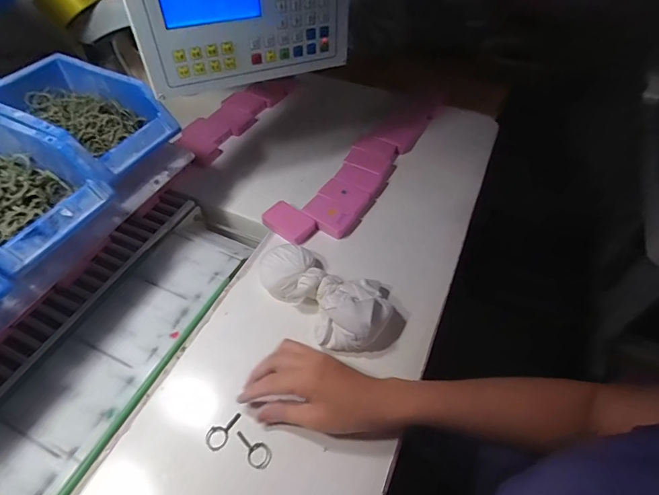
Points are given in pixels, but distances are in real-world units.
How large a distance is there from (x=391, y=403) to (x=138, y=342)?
11.22 inches

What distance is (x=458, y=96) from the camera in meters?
0.96

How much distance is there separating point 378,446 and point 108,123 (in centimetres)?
47.5

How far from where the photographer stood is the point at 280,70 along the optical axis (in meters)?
0.49

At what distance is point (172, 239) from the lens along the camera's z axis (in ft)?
1.78

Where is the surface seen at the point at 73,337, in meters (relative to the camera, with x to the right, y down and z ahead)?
(-0.288, 0.101, 0.438)

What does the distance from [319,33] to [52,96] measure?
341mm

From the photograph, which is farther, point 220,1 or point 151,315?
point 151,315

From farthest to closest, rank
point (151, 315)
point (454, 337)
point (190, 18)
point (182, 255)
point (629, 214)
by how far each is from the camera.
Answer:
1. point (454, 337)
2. point (629, 214)
3. point (182, 255)
4. point (151, 315)
5. point (190, 18)

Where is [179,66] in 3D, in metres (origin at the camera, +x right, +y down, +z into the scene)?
(-0.168, -0.204, 0.439)

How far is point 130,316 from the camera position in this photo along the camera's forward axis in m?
0.46

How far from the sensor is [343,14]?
48.6 centimetres

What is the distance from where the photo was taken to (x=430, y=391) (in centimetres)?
38.0

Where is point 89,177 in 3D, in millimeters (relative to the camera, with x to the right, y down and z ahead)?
(-241, -70, 393)

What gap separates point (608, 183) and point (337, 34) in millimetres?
824

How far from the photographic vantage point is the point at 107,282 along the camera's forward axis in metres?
0.50

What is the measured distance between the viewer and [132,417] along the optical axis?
0.40m

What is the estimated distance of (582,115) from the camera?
84.6 cm

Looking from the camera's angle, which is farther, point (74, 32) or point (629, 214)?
point (629, 214)

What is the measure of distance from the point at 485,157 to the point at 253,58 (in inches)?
18.03

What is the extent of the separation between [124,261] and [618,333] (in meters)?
1.21

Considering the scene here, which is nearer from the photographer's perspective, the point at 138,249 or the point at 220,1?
the point at 220,1

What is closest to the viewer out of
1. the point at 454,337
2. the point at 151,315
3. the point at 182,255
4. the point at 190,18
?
the point at 190,18
